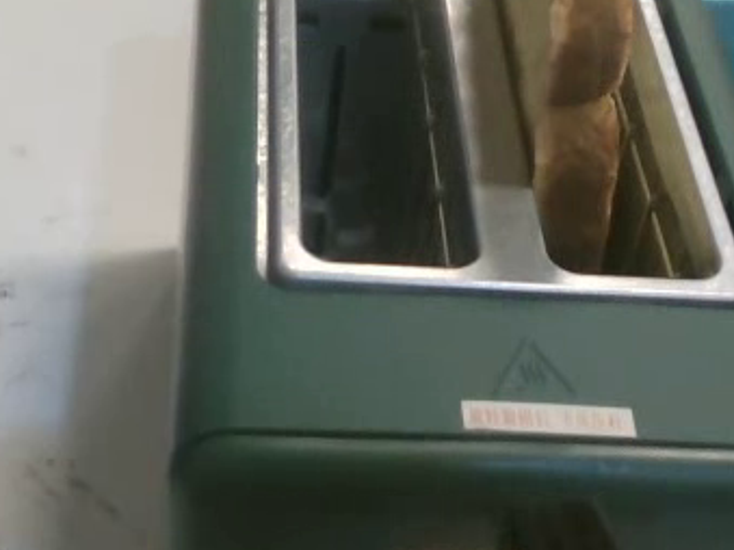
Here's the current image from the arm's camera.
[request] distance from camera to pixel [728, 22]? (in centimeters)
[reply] 109.3 cm
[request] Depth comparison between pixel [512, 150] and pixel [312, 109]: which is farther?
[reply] pixel [312, 109]
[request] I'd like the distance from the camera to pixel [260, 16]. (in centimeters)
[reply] 30.3 cm
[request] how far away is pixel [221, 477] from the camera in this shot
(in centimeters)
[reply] 21.6 cm
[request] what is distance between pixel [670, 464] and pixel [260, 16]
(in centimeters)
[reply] 14.2 cm
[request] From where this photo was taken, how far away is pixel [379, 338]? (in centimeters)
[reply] 23.4 cm
